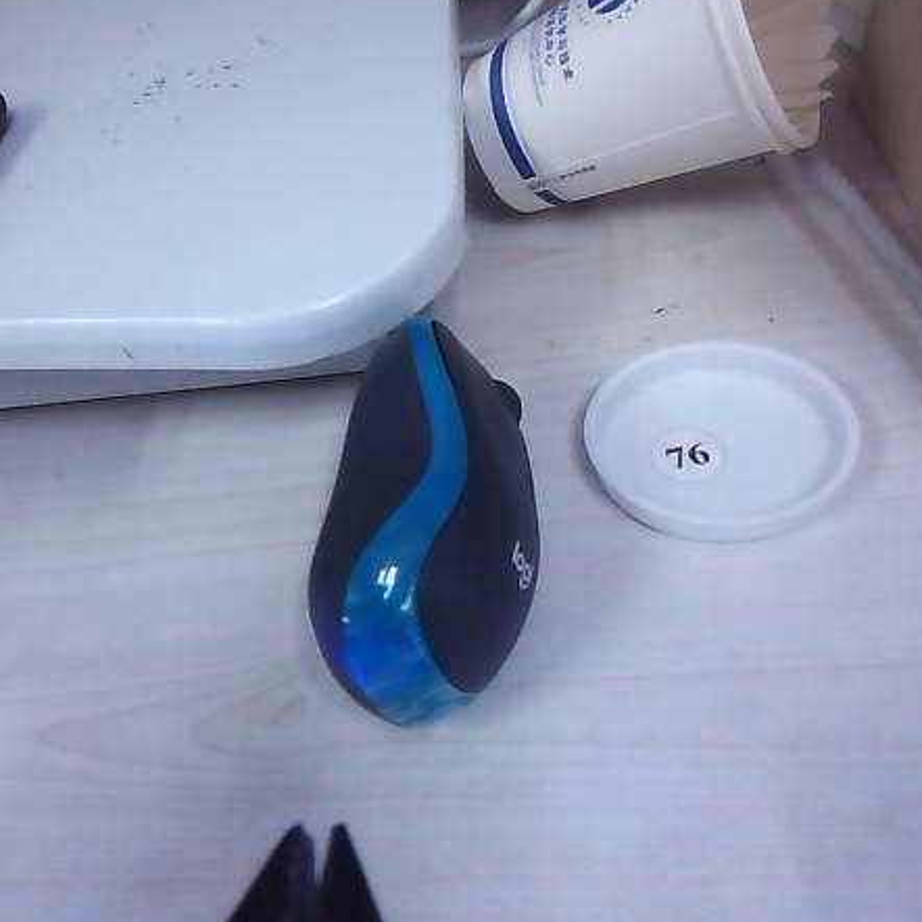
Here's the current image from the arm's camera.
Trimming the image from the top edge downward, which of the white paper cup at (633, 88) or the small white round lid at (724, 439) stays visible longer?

The small white round lid.

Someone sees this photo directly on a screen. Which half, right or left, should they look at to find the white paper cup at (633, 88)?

Right.

